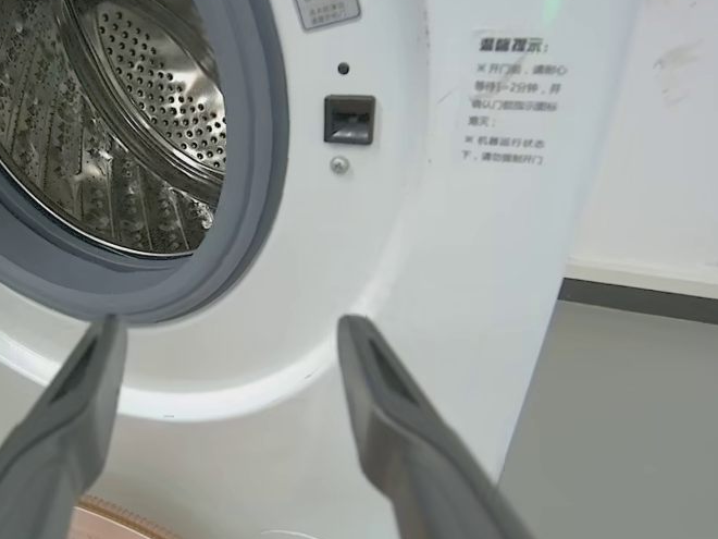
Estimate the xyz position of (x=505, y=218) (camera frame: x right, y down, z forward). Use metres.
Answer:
(0.059, -0.021, 0.246)

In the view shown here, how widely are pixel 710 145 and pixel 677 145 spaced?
36mm

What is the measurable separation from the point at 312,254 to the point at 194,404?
174 millimetres

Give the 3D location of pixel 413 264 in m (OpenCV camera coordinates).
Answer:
(0.024, -0.003, 0.268)

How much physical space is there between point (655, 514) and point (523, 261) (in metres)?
0.531

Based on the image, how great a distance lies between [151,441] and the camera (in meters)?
0.417

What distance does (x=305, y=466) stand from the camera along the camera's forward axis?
38.0 centimetres

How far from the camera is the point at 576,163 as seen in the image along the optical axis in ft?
0.749

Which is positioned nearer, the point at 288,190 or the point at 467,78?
the point at 467,78

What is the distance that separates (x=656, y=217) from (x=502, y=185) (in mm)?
705

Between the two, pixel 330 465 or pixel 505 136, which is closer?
pixel 505 136

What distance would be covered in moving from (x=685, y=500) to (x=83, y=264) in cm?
68.5

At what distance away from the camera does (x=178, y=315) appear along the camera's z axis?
1.167 feet

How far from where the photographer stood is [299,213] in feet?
0.954

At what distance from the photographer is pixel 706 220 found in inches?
32.98

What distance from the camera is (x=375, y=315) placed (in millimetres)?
290

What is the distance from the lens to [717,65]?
0.747 m

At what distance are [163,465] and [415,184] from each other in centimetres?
33.8

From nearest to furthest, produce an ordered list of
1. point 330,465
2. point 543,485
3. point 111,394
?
point 111,394 → point 330,465 → point 543,485

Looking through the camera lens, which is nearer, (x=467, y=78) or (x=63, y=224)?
(x=467, y=78)

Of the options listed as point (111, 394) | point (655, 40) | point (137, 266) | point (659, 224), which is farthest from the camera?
point (659, 224)

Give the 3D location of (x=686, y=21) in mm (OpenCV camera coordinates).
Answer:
(372, -287, 731)

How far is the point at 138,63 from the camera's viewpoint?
69.1cm
